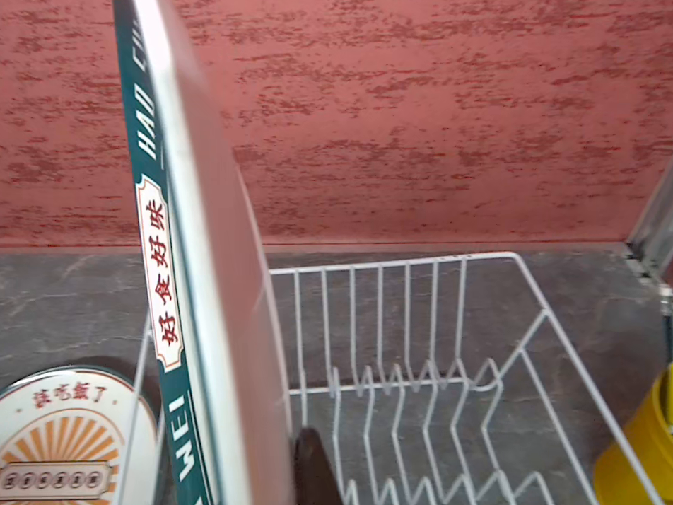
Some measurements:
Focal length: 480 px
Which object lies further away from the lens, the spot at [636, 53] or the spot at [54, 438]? spot at [636, 53]
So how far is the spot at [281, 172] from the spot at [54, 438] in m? 0.341
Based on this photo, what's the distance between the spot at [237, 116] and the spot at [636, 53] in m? 0.413
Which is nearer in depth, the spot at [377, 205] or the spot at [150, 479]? spot at [150, 479]
